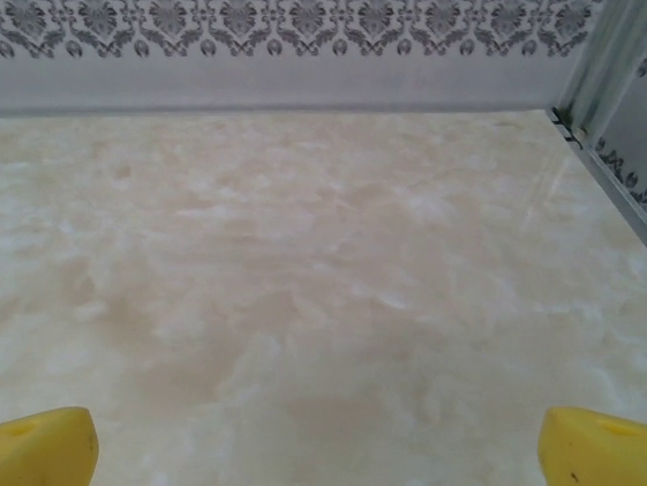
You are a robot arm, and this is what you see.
> From the surface at [427, 236], how far is the surface at [547, 14]? Tell me briefly.
Best guess: 25.1 cm.
> Report the depth value at the surface at [497, 61]. Tell me briefly.
The surface at [497, 61] sits about 42.5 cm away.
> How far away from the viewer does the surface at [547, 14] sit? Tell me briefly.
Its depth is about 40.1 cm.
> If I'm looking through this camera, how far away is the surface at [486, 35]? Tell me briefly.
Approximately 40.9 cm.
> The surface at [45, 319] and the surface at [427, 236]: which is further from the camera? Tell me briefly.
The surface at [427, 236].
> Please report the distance between the lens and the surface at [352, 170]. Tell me briefly.
About 35.0 cm.
> the surface at [104, 480] further than 48 cm from cam
No.
